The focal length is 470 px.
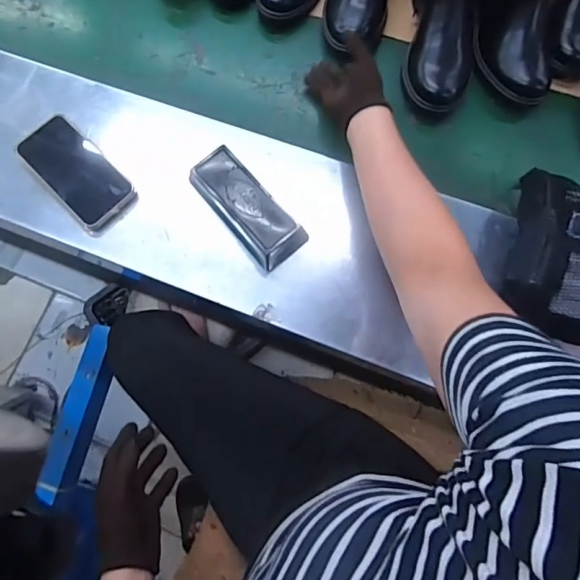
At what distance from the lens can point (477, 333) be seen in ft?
1.08

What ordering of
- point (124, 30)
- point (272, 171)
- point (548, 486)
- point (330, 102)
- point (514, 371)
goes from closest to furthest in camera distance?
point (548, 486) → point (514, 371) → point (330, 102) → point (124, 30) → point (272, 171)

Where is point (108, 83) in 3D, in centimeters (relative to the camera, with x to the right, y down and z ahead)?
(-26.9, -30.4, 62.4)

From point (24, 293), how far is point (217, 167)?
0.99m

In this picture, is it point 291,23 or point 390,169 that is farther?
point 291,23

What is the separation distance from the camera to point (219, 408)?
615 millimetres

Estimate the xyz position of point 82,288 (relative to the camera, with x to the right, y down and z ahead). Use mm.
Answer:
(-588, -12, 1285)

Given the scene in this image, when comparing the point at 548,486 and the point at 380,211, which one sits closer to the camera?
the point at 548,486

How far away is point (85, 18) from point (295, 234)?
506 mm

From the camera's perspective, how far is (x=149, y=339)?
626 millimetres

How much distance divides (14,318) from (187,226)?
93.8cm

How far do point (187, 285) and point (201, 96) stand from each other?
0.924 feet

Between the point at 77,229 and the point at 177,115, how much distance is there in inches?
8.29

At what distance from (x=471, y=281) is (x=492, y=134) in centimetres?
33.4

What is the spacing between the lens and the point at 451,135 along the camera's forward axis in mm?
657

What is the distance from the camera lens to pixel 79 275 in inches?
51.35

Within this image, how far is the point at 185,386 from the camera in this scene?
622 mm

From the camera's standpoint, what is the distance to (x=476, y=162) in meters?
0.65

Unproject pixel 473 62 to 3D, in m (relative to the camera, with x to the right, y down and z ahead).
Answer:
(0.261, -0.329, 0.648)

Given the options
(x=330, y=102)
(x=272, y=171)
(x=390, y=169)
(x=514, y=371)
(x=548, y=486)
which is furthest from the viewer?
(x=272, y=171)

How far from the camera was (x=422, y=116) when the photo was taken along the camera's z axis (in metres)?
0.66

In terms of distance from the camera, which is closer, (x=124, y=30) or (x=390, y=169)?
(x=390, y=169)

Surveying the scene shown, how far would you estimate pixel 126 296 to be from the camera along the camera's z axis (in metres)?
1.07
